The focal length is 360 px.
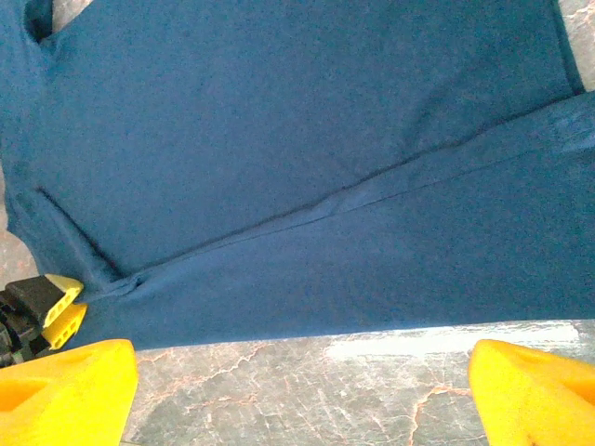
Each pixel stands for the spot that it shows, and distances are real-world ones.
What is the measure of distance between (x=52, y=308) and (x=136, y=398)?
14.8 cm

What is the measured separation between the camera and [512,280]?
7.61 inches

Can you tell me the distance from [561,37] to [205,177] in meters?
0.245

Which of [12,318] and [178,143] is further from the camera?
[12,318]

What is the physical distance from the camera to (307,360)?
0.921 ft

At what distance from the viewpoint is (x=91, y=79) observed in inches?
14.13

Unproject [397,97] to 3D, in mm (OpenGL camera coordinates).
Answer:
(55, 70, -207)

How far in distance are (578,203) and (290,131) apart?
168 millimetres

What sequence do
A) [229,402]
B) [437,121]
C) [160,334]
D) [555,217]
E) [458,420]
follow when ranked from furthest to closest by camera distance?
[160,334]
[229,402]
[458,420]
[437,121]
[555,217]

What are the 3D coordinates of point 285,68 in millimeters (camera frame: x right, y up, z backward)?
(-10, 101, -241)

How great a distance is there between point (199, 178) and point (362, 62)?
162mm

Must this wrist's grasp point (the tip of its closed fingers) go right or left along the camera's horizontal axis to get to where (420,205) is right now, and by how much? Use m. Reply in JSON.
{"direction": "right", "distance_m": 0.069}

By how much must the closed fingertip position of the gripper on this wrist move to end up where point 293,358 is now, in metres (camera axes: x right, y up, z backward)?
(-0.007, -0.075, -0.194)

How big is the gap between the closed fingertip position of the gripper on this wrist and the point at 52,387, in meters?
0.054

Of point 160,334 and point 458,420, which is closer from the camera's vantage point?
point 458,420

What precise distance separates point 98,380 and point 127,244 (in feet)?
1.090

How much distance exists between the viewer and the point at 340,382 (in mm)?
268

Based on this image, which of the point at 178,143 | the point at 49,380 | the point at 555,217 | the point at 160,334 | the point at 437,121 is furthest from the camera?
the point at 160,334

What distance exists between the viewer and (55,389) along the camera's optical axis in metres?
0.066

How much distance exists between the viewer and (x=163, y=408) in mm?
406

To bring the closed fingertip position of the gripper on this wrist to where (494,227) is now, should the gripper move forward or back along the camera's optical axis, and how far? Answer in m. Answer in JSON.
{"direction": "forward", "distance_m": 0.100}

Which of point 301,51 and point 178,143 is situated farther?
point 178,143

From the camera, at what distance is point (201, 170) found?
30.2 cm

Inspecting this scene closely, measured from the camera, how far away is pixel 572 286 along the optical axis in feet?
0.589

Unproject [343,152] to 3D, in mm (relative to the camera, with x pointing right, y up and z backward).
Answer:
(27, 43, -232)

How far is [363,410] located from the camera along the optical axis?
0.261m

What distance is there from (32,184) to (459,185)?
1.696ft
